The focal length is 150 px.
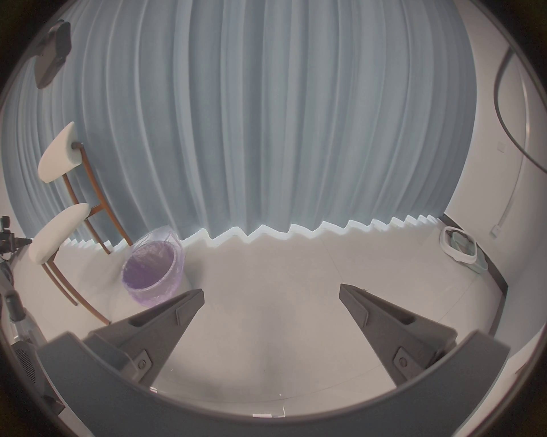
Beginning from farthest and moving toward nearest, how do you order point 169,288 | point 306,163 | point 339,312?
1. point 306,163
2. point 339,312
3. point 169,288

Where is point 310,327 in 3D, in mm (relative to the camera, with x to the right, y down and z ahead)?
(141, 405, 469)

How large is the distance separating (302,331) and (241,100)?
88.7 centimetres

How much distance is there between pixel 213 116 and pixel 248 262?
66.3 cm

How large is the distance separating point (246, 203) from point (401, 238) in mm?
1161

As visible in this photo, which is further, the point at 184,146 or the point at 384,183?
the point at 384,183

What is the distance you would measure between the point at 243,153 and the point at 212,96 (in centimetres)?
26.9

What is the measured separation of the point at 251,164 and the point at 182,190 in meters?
0.387

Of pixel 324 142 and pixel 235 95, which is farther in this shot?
pixel 324 142

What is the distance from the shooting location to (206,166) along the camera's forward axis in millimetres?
633

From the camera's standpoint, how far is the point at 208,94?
448 mm

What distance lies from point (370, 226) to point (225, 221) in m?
1.038

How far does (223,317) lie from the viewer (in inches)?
18.65

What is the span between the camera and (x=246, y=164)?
0.638m

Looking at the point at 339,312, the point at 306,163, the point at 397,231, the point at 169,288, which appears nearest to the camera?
the point at 169,288

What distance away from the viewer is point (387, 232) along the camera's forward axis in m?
0.961

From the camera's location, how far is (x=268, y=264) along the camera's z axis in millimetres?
697

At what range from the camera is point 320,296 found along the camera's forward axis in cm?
57.5

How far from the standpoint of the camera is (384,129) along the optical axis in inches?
22.07

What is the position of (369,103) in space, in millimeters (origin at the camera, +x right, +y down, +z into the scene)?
(431, -515, 482)

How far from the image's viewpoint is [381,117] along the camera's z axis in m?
0.528

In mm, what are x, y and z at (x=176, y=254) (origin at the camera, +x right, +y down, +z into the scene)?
(-327, 122, 440)

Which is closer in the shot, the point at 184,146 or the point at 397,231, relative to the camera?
the point at 184,146
